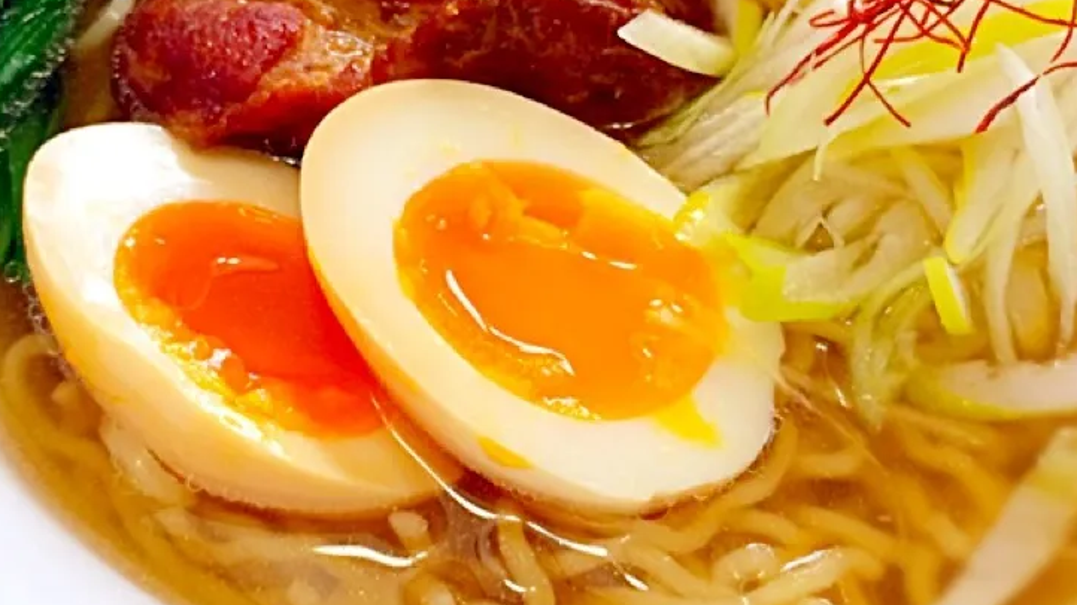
Straight-line distance, the soft-boiled egg half @ (534,298) to the egg yolk @ (561,289): 0.3 centimeters.
The egg yolk @ (561,289) is at a depth of 22.4 centimeters.
Measured from the camera, the spot at pixel (460,167) is 22.9 centimeters away.
Along the camera's viewing axis, the soft-boiled egg half @ (534,298) is 22.3 centimeters out.
